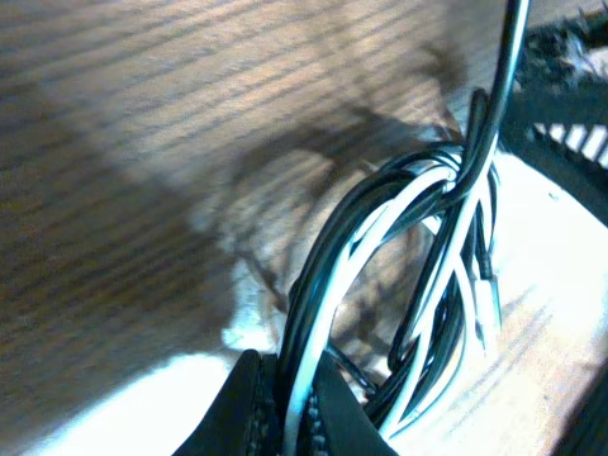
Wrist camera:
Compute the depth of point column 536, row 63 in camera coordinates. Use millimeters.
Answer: Roughly 142mm from the viewpoint.
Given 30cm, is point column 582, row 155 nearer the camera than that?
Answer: yes
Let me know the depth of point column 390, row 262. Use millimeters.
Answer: Around 143mm.
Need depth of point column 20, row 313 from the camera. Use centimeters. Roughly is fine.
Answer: Approximately 8cm.
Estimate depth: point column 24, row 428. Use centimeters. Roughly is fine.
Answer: It's about 8cm away.
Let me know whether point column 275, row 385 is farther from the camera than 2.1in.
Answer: yes
